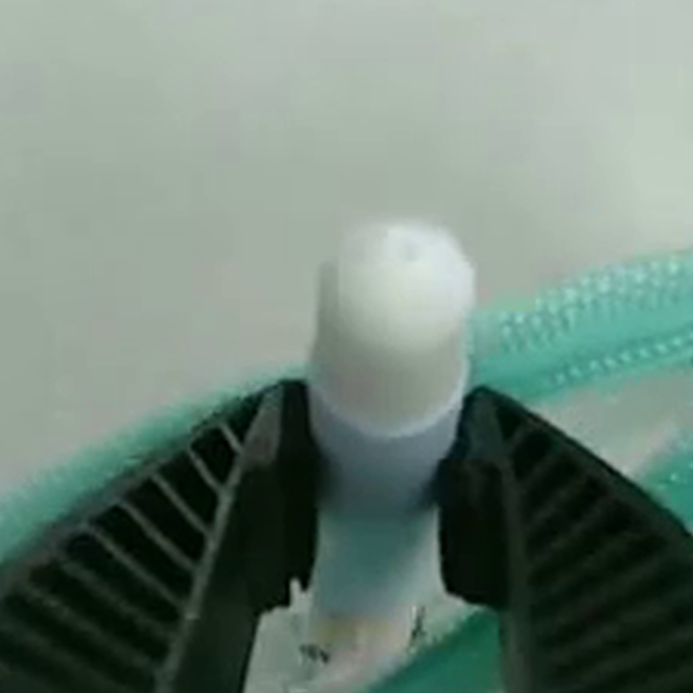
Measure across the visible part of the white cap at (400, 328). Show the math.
Actual size ≈ 1.5 cm
Edges: (314, 318), (470, 337)
Size in the image = √((470 - 314)² + (337 - 318)²) = 157 px
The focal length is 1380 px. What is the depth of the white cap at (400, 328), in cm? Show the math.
Distance from the camera = focal length × actual size / size in the image = 1380 × 1.5 / 157 = 13.2 cm
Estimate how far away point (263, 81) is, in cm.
35.3
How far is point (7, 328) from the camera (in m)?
0.343
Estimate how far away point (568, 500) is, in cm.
11.8
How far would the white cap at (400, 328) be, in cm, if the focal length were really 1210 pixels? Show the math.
Distance from the camera = focal length × actual size / size in the image = 1210 × 1.5 / 157 = 11.6 cm
